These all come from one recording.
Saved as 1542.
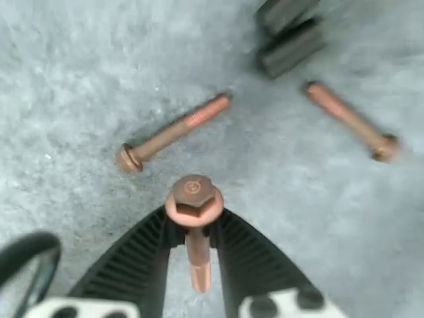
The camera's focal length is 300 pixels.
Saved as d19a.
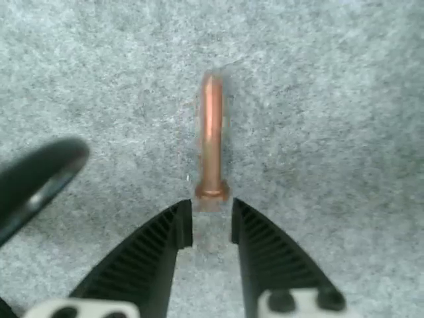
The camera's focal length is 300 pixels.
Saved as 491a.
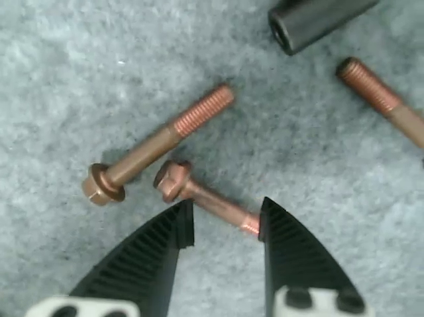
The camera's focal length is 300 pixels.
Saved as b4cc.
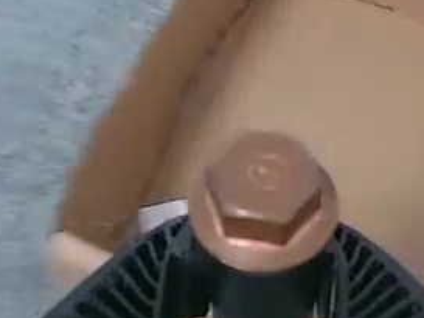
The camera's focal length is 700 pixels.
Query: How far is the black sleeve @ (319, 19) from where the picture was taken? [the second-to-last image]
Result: That's 0.102m.
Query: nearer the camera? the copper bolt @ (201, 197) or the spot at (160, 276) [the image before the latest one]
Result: The spot at (160, 276) is closer to the camera.
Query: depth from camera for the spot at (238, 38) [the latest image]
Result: 0.326m or so.
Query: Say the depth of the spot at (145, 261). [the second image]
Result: Approximately 0.095m.
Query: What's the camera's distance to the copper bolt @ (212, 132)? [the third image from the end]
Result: Roughly 0.153m from the viewpoint.
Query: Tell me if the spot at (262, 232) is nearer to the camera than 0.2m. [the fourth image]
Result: yes
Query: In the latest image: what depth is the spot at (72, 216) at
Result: Looks like 0.221m.
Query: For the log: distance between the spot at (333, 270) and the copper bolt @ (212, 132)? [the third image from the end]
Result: About 0.132m, straight-line.
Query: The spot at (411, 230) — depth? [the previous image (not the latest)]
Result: 0.160m from the camera.
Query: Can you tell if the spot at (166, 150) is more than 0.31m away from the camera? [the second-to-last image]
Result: no
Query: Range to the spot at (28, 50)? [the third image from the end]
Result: 0.154m.
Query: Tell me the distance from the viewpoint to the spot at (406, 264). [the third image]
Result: Its depth is about 0.170m.
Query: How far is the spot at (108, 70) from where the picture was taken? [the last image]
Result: Around 0.320m.
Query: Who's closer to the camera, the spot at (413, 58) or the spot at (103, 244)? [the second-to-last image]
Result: I'd say the spot at (413, 58).
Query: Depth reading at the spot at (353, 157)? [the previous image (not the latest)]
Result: The depth is 0.142m.
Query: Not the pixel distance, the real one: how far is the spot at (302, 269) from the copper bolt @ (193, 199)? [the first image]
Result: Looks like 0.173m.
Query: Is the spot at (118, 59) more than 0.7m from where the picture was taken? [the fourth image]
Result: no
